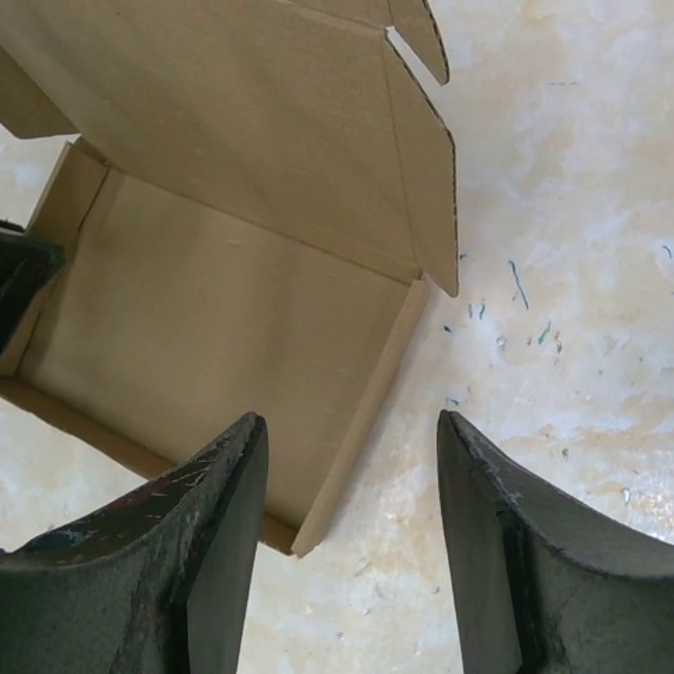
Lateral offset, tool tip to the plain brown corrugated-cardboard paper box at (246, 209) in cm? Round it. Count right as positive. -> -6
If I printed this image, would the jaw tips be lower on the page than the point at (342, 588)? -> no
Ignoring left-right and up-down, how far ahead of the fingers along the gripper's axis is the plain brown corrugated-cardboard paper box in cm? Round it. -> 16
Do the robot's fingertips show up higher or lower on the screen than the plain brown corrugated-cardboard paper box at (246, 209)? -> lower
